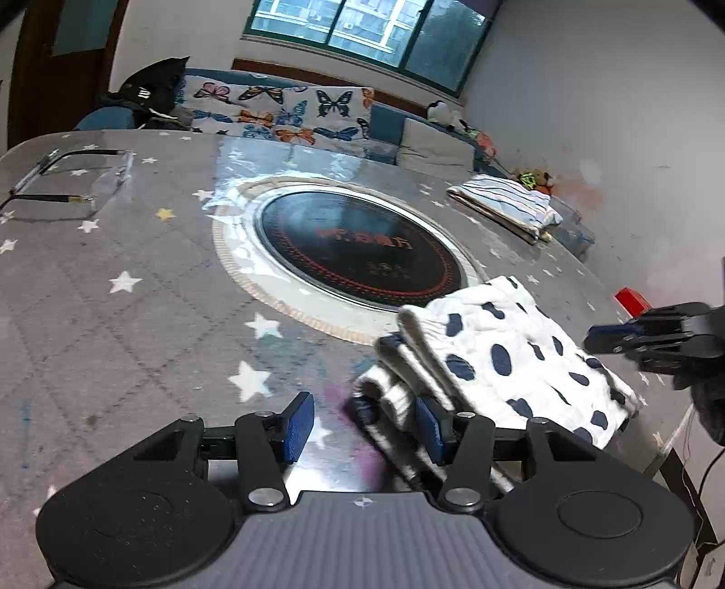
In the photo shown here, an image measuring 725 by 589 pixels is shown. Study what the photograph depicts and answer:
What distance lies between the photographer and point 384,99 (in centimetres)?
224.8

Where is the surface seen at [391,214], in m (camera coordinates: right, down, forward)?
(0.037, -0.143, 0.447)

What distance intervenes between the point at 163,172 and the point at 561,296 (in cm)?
57.4

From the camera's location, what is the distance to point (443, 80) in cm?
261.2

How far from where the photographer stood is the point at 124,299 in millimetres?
183

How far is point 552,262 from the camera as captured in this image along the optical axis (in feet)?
1.876

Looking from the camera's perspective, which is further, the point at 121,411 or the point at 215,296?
the point at 215,296

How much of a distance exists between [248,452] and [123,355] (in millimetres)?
132

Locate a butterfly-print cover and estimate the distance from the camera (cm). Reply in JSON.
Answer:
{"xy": [281, 112], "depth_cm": 160.8}

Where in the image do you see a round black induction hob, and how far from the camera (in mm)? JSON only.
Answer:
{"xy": [357, 248], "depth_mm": 340}

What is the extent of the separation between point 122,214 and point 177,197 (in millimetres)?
67

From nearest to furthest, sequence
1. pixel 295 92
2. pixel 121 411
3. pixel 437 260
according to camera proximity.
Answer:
pixel 121 411
pixel 437 260
pixel 295 92

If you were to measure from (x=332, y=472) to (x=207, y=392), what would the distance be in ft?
0.252

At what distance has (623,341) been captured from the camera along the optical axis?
0.848 ft

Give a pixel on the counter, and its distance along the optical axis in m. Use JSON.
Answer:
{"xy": [137, 318], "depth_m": 0.177}

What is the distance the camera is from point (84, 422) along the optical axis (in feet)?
0.390

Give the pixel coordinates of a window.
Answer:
(363,27)

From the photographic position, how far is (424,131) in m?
2.016

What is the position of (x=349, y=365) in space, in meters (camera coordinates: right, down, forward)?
(-0.009, 0.029, 0.212)

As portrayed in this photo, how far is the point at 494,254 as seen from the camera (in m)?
0.467

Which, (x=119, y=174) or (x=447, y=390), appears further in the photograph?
(x=119, y=174)
